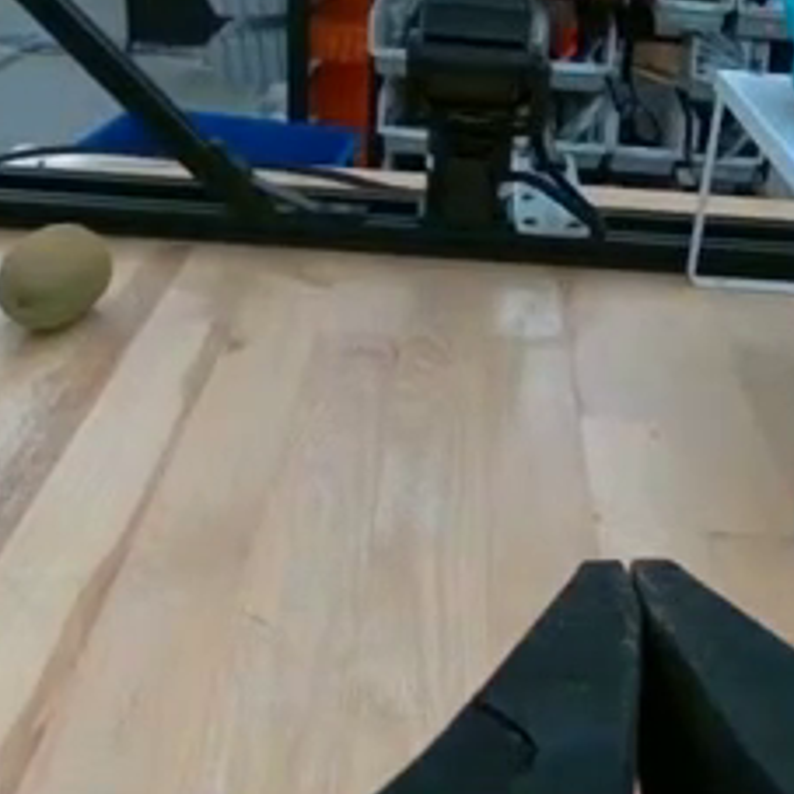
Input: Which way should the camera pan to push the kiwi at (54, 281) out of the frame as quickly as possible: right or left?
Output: right
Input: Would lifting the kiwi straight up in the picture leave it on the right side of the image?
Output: no
